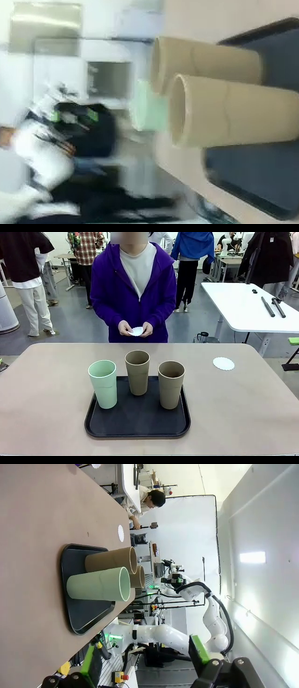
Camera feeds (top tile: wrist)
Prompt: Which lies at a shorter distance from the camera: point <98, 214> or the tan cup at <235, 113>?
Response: the tan cup at <235, 113>

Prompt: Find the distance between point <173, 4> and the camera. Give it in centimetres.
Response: approximately 103.7 cm

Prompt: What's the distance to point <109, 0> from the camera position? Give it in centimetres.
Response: approximately 426.0 cm

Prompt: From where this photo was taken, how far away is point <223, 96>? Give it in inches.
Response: approximately 16.7 in

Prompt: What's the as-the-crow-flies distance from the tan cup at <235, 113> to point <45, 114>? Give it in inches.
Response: approximately 25.4 in

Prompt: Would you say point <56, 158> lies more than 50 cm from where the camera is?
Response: yes

